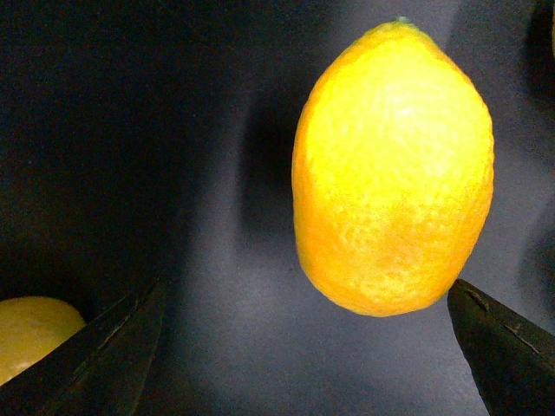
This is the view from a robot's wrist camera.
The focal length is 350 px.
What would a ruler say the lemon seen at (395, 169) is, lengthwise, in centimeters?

About 7.7 cm

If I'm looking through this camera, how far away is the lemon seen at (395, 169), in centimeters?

About 8.0 cm

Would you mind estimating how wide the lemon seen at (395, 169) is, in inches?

About 2.0 in

